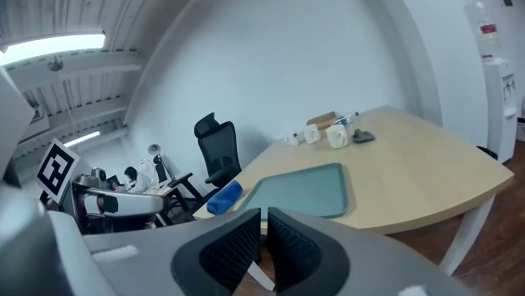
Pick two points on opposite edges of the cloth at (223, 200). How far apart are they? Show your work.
Actual size ≈ 15.9 cm
Edges: (209, 213), (240, 185)
Size in the image = √((240 − 209)² + (213 − 185)²) = 42 px
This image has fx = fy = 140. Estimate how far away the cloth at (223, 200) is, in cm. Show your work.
Distance = focal length × actual size ÷ size in the image = 140 × 15.9 ÷ 42 = 53.0 cm
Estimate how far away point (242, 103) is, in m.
1.328
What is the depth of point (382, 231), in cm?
19.1
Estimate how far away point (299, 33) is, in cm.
91.9
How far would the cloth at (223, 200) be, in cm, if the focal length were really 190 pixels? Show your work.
Distance = focal length × actual size ÷ size in the image = 190 × 15.9 ÷ 42 = 71.9 cm
